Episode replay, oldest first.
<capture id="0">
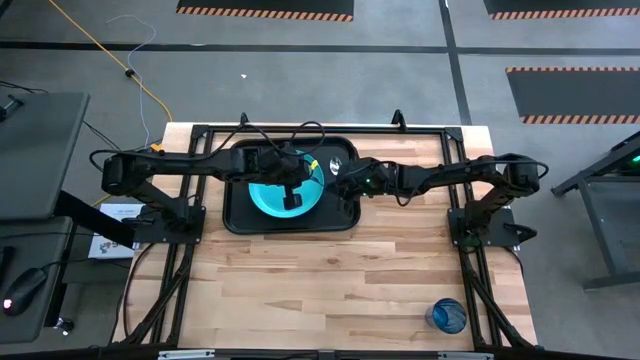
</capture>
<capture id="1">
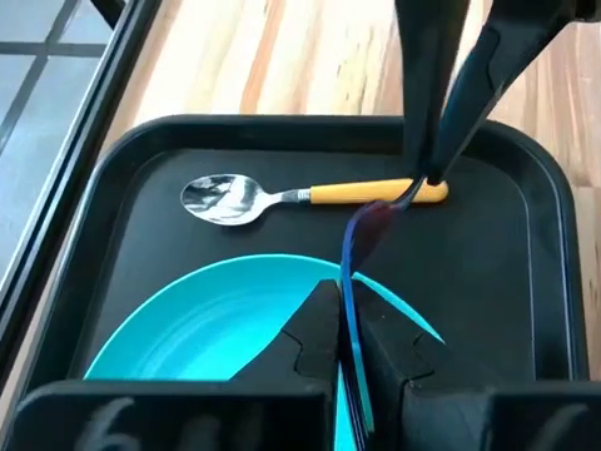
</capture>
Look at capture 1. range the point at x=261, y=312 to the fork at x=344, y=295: 192 millimeters.
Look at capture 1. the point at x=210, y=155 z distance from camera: 344 millimeters.
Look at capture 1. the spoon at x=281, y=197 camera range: 313 millimeters.
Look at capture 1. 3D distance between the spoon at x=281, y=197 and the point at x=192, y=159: 91 millimeters.
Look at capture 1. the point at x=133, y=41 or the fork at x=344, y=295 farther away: The point at x=133, y=41.
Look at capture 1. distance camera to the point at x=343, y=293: 94 millimeters.
